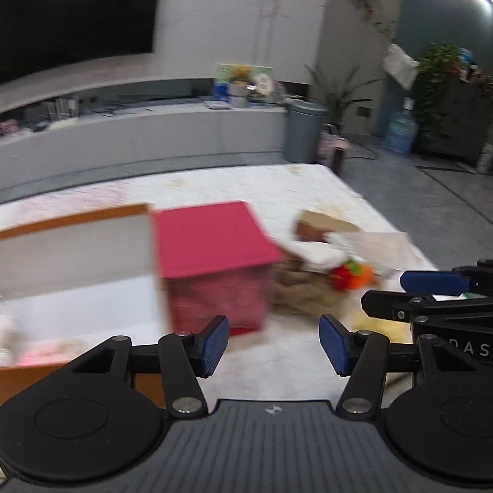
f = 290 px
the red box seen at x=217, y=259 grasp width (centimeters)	12
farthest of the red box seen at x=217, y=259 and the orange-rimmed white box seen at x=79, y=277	orange-rimmed white box
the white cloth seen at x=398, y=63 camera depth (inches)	77
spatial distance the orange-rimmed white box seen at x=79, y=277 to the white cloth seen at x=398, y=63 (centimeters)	274
